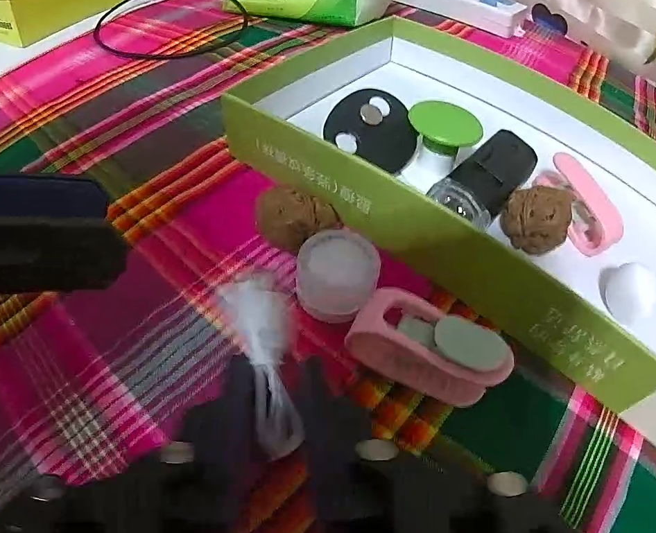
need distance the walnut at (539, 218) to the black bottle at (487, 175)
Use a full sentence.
Taking depth into account, the walnut at (539, 218) and the black bottle at (487, 175) are 30mm apart.
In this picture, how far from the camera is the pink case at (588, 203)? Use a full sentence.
Looking through the camera, the pink case at (588, 203) is about 159mm away.
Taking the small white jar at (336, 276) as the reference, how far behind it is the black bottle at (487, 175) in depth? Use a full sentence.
Taking the small white jar at (336, 276) as the reference, the black bottle at (487, 175) is farther away by 31mm.
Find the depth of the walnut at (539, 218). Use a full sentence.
From the look of it, the walnut at (539, 218) is 150mm from the camera.
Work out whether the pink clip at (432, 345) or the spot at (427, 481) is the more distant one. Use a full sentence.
Of the pink clip at (432, 345) and the spot at (427, 481), the one farther from the camera is the pink clip at (432, 345).
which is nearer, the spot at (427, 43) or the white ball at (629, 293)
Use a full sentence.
Of the spot at (427, 43) and the white ball at (629, 293), the lower depth value goes to the white ball at (629, 293).
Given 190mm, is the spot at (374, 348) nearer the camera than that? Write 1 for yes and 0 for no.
1
